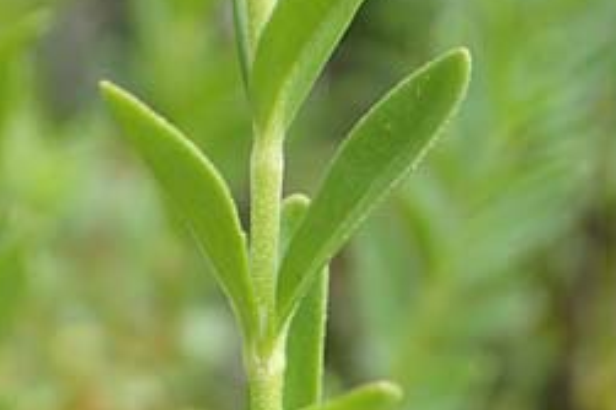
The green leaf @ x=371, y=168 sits 0.146m from the camera.
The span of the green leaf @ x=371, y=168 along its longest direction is 0.018m.
